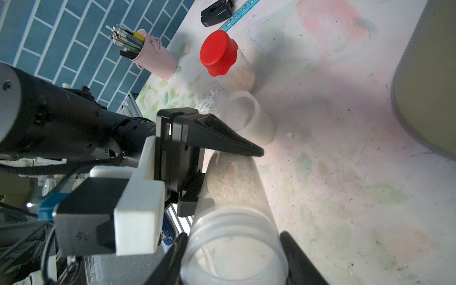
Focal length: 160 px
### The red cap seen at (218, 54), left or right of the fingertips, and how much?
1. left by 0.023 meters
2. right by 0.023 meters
1

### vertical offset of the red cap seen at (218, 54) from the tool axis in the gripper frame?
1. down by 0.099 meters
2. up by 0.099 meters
2

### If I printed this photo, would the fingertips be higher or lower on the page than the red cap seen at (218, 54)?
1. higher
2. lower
2

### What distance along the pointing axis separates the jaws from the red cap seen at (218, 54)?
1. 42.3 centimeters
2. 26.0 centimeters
2

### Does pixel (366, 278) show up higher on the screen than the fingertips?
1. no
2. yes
1

